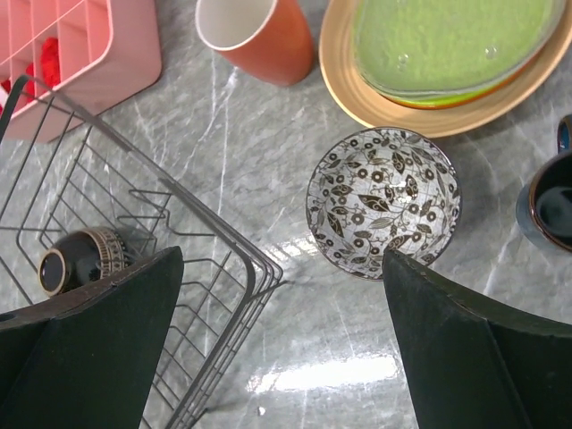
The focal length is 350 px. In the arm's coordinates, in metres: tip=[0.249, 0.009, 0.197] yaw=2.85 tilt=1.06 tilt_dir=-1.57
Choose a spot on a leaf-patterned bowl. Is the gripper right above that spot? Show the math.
Leaf-patterned bowl: at (384, 191)
Going straight down, the gripper lands at: (387, 255)
Gap right in the image ≈ 0.002 m
Gap up in the image ≈ 0.056 m
Image right, in the arm's axes = (cos(yaw), sin(yaw)) = (cos(2.85), sin(2.85)) = (-0.958, 0.287)
Image up, in the arm's axes = (-sin(yaw), cos(yaw)) = (-0.287, -0.958)
Move = gap right × image right + gap up × image up = 0.002 × (-0.958, 0.287) + 0.056 × (-0.287, -0.958) = (-0.018, -0.053) m
Goal = tip + move = (0.249, 0.009) + (-0.018, -0.053) = (0.231, -0.044) m
Distance to move = √((-0.018)² + (-0.053)²) = 0.056 m
Lined up (within 0.02 m)? 0.056 ≥ 0.02, so no
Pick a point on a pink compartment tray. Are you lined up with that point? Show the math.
Pink compartment tray: at (116, 51)
Going straight down, the gripper lands at: (387, 255)
Gap right in the image ≈ -0.279 m
Gap up in the image ≈ 0.231 m
Image right, in the arm's axes = (cos(yaw), sin(yaw)) = (cos(2.85), sin(2.85)) = (-0.958, 0.287)
Image up, in the arm's axes = (-sin(yaw), cos(yaw)) = (-0.287, -0.958)
Move = gap right × image right + gap up × image up = -0.279 × (-0.958, 0.287) + 0.231 × (-0.287, -0.958) = (0.201, -0.301) m
Goal = tip + move = (0.249, 0.009) + (0.201, -0.301) = (0.450, -0.292) m
Distance to move = √(0.201² + (-0.301)²) = 0.362 m
Lined up (within 0.02 m)? 0.362 ≥ 0.02, so no
